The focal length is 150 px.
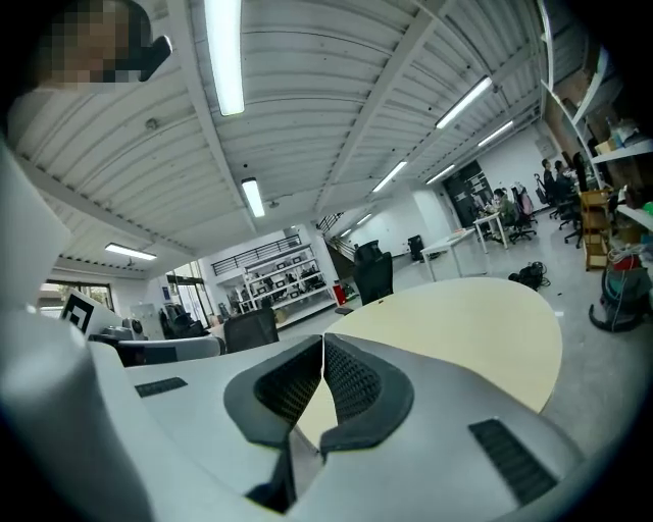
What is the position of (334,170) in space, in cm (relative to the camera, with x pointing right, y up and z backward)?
(21.8, 183.8, -299.0)

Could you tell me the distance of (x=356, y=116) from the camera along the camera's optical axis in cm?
179.3

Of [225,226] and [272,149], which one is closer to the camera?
[272,149]

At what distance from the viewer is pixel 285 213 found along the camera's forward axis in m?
4.276

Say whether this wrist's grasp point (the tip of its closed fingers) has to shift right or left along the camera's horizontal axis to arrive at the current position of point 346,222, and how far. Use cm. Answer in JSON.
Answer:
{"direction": "right", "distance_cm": 74.9}

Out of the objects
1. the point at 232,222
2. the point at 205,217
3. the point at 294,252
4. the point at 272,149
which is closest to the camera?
the point at 272,149

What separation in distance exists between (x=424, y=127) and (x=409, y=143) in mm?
502

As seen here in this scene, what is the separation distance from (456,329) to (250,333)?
4.077 feet

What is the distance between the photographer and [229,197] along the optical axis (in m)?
2.525

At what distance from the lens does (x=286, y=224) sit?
4479mm

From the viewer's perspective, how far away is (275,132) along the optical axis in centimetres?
165.1

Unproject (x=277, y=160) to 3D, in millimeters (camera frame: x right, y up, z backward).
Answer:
(-756, 1581, -2205)

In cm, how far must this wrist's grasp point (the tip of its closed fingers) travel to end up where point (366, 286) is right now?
127.9

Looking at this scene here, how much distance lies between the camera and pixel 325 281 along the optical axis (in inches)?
171.21

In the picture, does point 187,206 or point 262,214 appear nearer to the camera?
point 187,206

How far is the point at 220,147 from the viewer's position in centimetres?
131.0

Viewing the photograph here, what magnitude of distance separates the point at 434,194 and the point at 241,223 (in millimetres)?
6252

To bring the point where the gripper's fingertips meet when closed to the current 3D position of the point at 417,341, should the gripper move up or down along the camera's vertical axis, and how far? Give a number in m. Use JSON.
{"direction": "down", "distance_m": 0.248}

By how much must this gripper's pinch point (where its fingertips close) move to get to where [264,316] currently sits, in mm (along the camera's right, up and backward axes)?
(-439, -390, -982)

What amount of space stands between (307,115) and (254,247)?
154.21 inches

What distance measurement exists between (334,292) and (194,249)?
418.6 centimetres

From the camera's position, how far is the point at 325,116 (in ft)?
5.485

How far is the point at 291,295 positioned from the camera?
13.464ft

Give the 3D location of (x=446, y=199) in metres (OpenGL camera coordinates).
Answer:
(4.542, 2.185, -4.645)

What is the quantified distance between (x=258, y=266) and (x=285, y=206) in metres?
1.716

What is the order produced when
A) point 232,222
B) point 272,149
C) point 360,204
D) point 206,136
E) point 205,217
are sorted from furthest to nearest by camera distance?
point 360,204, point 232,222, point 205,217, point 272,149, point 206,136

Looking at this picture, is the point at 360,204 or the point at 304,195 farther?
the point at 360,204
